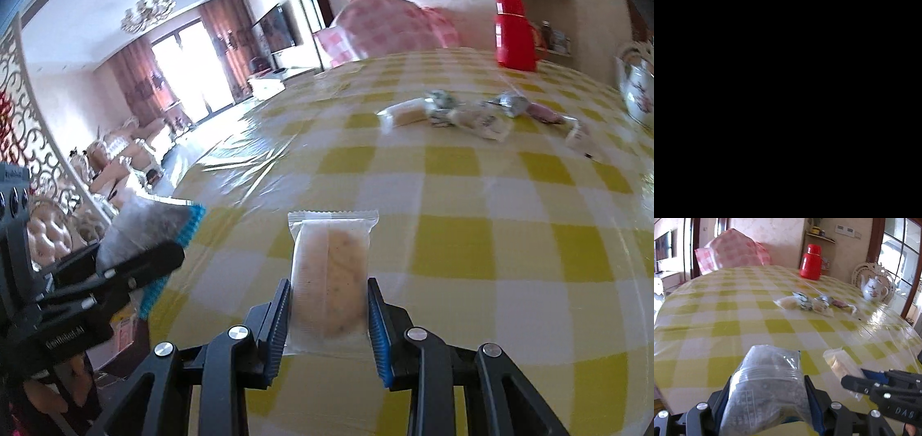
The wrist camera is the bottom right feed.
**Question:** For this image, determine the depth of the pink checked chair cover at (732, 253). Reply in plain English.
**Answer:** The range from the camera to the pink checked chair cover at (732, 253) is 112.9 cm.

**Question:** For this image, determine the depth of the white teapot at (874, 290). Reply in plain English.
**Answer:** The range from the camera to the white teapot at (874, 290) is 72.8 cm.

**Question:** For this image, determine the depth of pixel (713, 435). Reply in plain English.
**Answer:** The range from the camera to pixel (713, 435) is 5.0 cm.

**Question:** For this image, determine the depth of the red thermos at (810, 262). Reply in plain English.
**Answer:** The range from the camera to the red thermos at (810, 262) is 82.1 cm.

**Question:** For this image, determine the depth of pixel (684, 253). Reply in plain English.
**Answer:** The range from the camera to pixel (684, 253) is 193.1 cm.

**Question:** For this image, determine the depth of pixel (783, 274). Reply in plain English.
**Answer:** The range from the camera to pixel (783, 274) is 84.2 cm.

